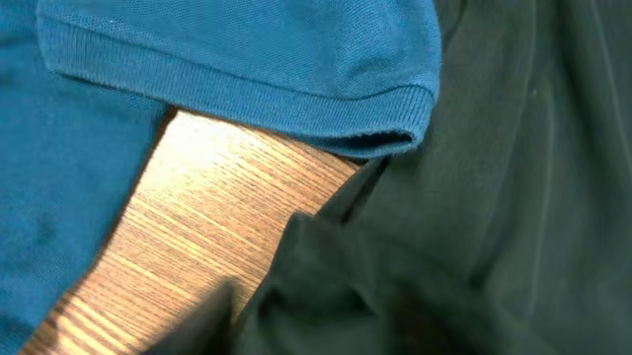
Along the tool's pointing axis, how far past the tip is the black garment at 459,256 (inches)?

~2in

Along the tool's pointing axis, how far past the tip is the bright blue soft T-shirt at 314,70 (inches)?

~3in

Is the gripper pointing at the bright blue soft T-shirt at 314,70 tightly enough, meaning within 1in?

no

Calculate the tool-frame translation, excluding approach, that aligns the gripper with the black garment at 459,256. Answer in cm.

right by 7cm, down by 3cm

